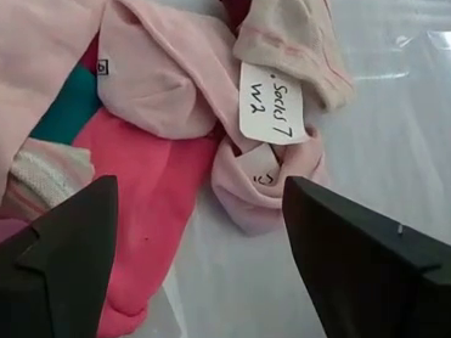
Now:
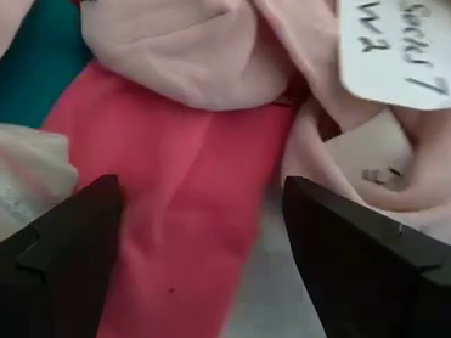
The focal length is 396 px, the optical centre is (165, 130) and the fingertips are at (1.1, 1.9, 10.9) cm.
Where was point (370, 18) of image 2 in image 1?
[256, 93]
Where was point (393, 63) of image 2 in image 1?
[266, 119]
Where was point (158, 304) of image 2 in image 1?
[139, 246]
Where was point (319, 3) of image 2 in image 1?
[229, 82]
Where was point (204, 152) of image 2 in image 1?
[167, 162]
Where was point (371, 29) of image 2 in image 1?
[256, 99]
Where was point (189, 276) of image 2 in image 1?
[155, 231]
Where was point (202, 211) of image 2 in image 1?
[165, 195]
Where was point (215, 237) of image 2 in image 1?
[171, 210]
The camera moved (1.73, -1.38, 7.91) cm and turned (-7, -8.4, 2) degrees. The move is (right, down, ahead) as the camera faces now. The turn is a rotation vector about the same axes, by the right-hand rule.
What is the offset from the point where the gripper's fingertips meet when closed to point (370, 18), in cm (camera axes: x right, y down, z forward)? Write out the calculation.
Match in image 1: (256, 93)
Lens distortion: small
With the camera's turn undone = (256, 93) rotated by (7, 8.4, -2) degrees = (320, 36)
Parallax in x = 320 − 370 = -50 px
Pixels from centre = 320 − 165 = 155 px
Depth = (focal length × move right − pixels from centre × move ahead) ÷ parallax = (396 × 1.73 − 155 × 7.91) ÷ (-50) = (685.08 − 1226.05) ÷ (-50) = -540.97 ÷ (-50) = 10.8 cm
Right of the camera = (x − centre x) × depth ÷ focal length = (370 − 165) × 10.8 ÷ 396 = 5.6 cm
Down from the camera = (y − centre y) × depth ÷ focal length = (18 − 130) × 10.8 ÷ 396 = -3.1 cm
Offset = (right, down, depth) − fingertips = (5.6, -3.1, 10.8) − (1.1, 1.9, 10.9) = (4.5, -5.0, -0.1) cm
If I closed now, would that point be between the fingertips? no
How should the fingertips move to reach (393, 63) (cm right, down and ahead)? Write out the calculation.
Match in image 1: (266, 119)
Lens distortion: small
With the camera's turn undone = (266, 119) rotated by (7, 8.4, -2) degrees = (331, 63)
Parallax in x = 331 − 393 = -62 px
Pixels from centre = 331 − 165 = 166 px
Depth = (focal length × move right − pixels from centre × move ahead) ÷ parallax = (396 × 1.73 − 166 × 7.91) ÷ (-62) = (685.08 − 1313.06) ÷ (-62) = -627.98 ÷ (-62) = 10.1 cm
Right of the camera = (x − centre x) × depth ÷ focal length = (393 − 165) × 10.1 ÷ 396 = 5.8 cm
Down from the camera = (y − centre y) × depth ÷ focal length = (63 − 130) × 10.1 ÷ 396 = -1.7 cm
Offset = (right, down, depth) − fingertips = (5.8, -1.7, 10.1) − (1.1, 1.9, 10.9) = (4.7, -3.6, -0.8) cm
If I closed now, would that point be between the fingertips? no
